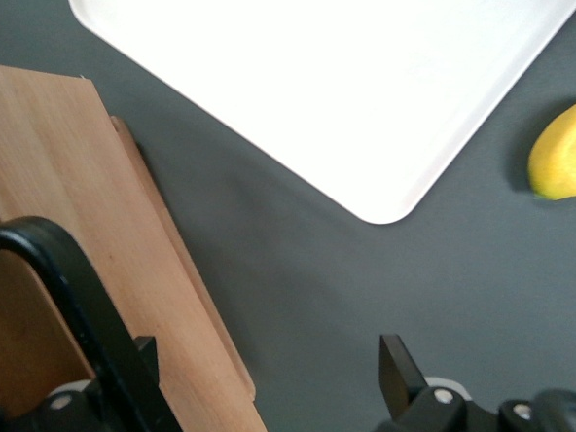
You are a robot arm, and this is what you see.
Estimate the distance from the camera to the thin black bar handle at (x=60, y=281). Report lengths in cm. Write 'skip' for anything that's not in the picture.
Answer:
It's 10.1 cm away.
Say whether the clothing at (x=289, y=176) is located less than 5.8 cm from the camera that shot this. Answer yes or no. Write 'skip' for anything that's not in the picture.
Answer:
skip
